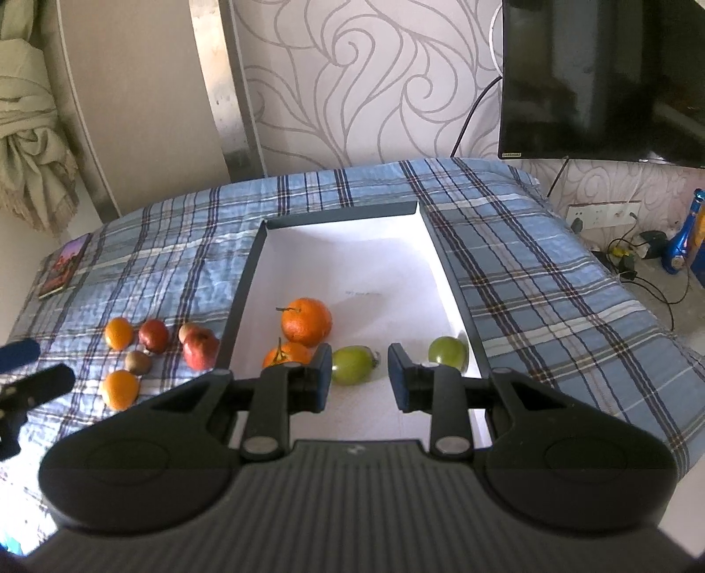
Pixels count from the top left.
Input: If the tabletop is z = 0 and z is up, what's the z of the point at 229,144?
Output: The point at 229,144 is 6.7 centimetres above the tabletop.
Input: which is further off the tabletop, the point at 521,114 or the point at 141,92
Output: Of the point at 521,114 and the point at 141,92, the point at 141,92 is higher.
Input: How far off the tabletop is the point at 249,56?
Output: Measured up from the tabletop, the point at 249,56 is at 21.2 centimetres.
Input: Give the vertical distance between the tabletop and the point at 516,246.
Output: Relative to the tabletop, the height of the point at 516,246 is 0.0 centimetres.
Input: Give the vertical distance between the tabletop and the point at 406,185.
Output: The point at 406,185 is 0.0 centimetres above the tabletop.
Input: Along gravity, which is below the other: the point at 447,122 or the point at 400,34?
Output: The one that's lower is the point at 447,122.
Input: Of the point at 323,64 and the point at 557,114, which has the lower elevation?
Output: Of the point at 323,64 and the point at 557,114, the point at 557,114 is lower.
